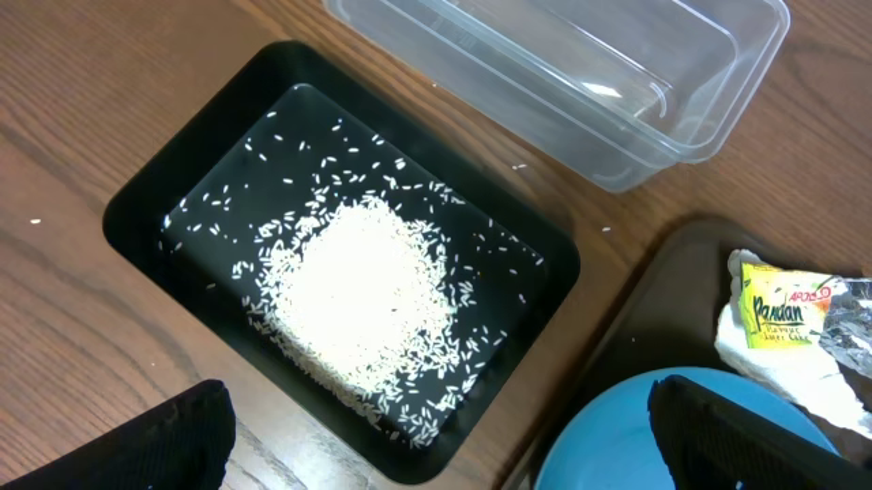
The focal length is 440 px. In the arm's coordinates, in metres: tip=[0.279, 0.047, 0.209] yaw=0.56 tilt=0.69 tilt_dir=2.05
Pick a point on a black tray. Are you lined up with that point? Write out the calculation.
Black tray: pixel (151, 204)
Spot straight below the gripper: (416, 367)
Offset right in the picture ≈ -0.187 m
Offset up in the picture ≈ 0.108 m
Picture right, in the arm's axes = (cos(yaw), sin(yaw)) = (cos(0.56), sin(0.56)) = (0.847, 0.531)
Picture up, in the arm's axes = (-sin(yaw), cos(yaw)) = (-0.531, 0.847)
Move = offset right × picture right + offset up × picture up = -0.187 × (0.847, 0.531) + 0.108 × (-0.531, 0.847) = (-0.216, -0.008) m
Target = tip + move = (0.279, 0.047) + (-0.216, -0.008) = (0.063, 0.039) m
Distance to move = √((-0.216)² + (-0.008)²) = 0.216 m
Lined up (within 0.02 m)? 0.216 ≥ 0.02, so no
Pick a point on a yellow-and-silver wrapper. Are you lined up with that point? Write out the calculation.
Yellow-and-silver wrapper: pixel (790, 306)
Spot straight below the gripper: (416, 367)
Offset right in the picture ≈ 0.251 m
Offset up in the picture ≈ 0.040 m
Picture right, in the arm's axes = (cos(yaw), sin(yaw)) = (cos(0.56), sin(0.56)) = (0.847, 0.531)
Picture up, in the arm's axes = (-sin(yaw), cos(yaw)) = (-0.531, 0.847)
Move = offset right × picture right + offset up × picture up = 0.251 × (0.847, 0.531) + 0.040 × (-0.531, 0.847) = (0.191, 0.167) m
Target = tip + move = (0.279, 0.047) + (0.191, 0.167) = (0.470, 0.214) m
Distance to move = √(0.191² + 0.167²) = 0.254 m
Lined up (within 0.02 m)? 0.254 ≥ 0.02, so no
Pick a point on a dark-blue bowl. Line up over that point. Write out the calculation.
Dark-blue bowl: pixel (606, 443)
Spot straight below the gripper: (416, 367)
Offset right in the picture ≈ 0.126 m
Offset up in the picture ≈ -0.049 m
Picture right, in the arm's axes = (cos(yaw), sin(yaw)) = (cos(0.56), sin(0.56)) = (0.847, 0.531)
Picture up, in the arm's axes = (-sin(yaw), cos(yaw)) = (-0.531, 0.847)
Move = offset right × picture right + offset up × picture up = 0.126 × (0.847, 0.531) + (-0.049) × (-0.531, 0.847) = (0.133, 0.025) m
Target = tip + move = (0.279, 0.047) + (0.133, 0.025) = (0.412, 0.072) m
Distance to move = √(0.133² + 0.025²) = 0.135 m
Lined up before the move (within 0.02 m)? 0.135 ≥ 0.02, so no
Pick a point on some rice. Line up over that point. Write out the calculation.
Rice: pixel (361, 291)
Spot straight below the gripper: (416, 367)
Offset right in the picture ≈ -0.040 m
Offset up in the picture ≈ 0.051 m
Picture right, in the arm's axes = (cos(yaw), sin(yaw)) = (cos(0.56), sin(0.56)) = (0.847, 0.531)
Picture up, in the arm's axes = (-sin(yaw), cos(yaw)) = (-0.531, 0.847)
Move = offset right × picture right + offset up × picture up = -0.040 × (0.847, 0.531) + 0.051 × (-0.531, 0.847) = (-0.061, 0.022) m
Target = tip + move = (0.279, 0.047) + (-0.061, 0.022) = (0.218, 0.069) m
Distance to move = √((-0.061)² + 0.022²) = 0.065 m
Lined up before the move (within 0.02 m)? 0.065 ≥ 0.02, so no
